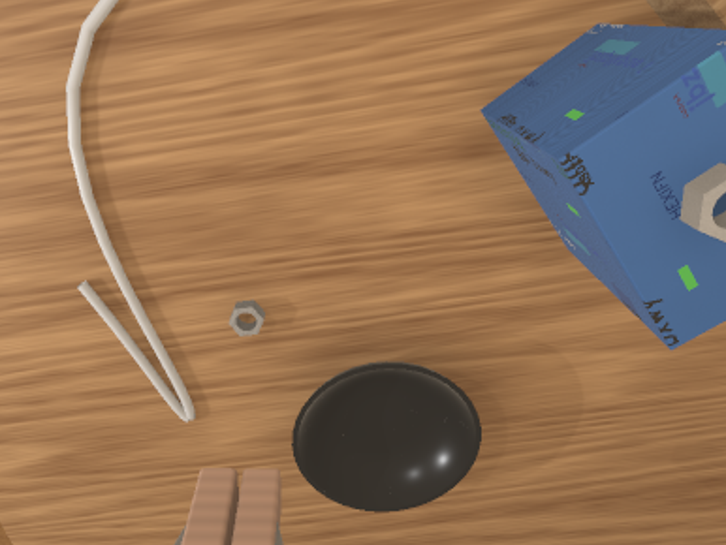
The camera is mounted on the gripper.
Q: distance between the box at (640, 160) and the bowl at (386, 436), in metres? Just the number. 0.21
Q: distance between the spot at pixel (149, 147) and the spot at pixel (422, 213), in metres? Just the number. 0.13
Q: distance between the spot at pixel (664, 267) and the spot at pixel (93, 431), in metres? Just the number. 0.30
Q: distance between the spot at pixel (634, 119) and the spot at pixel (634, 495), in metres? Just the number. 0.28
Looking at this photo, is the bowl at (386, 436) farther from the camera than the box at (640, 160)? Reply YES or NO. YES
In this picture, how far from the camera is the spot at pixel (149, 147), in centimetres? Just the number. 26
